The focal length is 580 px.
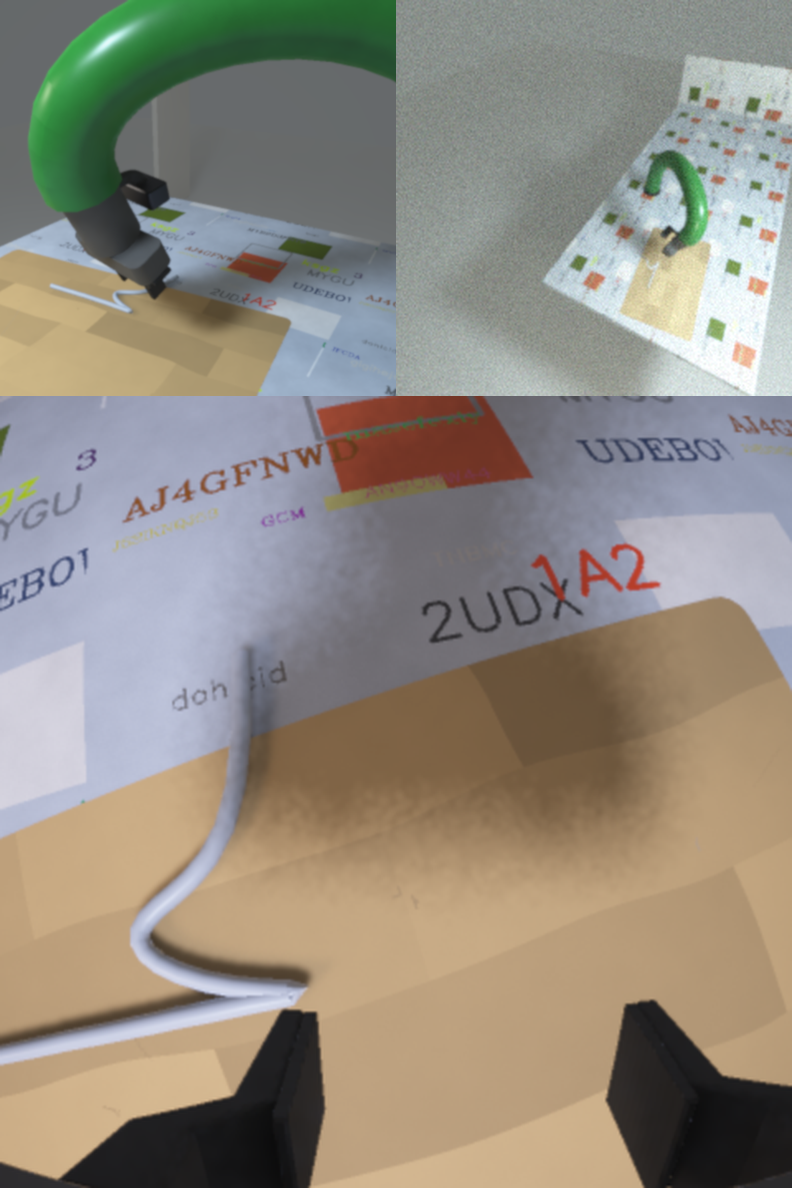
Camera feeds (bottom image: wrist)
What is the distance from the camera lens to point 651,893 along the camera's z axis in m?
0.15

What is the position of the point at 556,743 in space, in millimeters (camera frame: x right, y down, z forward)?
(47, -14, 166)

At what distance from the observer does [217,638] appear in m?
0.18

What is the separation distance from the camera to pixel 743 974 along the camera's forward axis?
5.66 inches

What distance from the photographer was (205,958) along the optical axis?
0.494 feet

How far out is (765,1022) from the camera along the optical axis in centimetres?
13.9

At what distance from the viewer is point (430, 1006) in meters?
0.15

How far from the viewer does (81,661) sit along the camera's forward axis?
0.594ft

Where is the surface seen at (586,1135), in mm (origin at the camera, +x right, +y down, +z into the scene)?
(52, 93, 133)

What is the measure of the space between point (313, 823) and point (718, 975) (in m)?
0.13

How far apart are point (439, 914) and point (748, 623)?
0.496ft

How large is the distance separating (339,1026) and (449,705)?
0.10 m

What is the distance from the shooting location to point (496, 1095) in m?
0.14

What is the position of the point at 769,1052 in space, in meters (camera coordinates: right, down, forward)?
(0.112, 0.077, 0.136)

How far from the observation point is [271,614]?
182 mm
